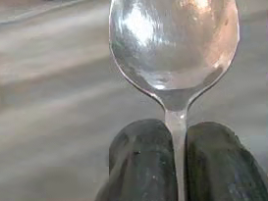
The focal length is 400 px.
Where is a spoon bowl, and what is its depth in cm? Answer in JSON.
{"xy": [173, 6], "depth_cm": 12.5}
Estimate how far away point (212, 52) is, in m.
0.122
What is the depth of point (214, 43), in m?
0.122
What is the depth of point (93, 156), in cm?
22.4
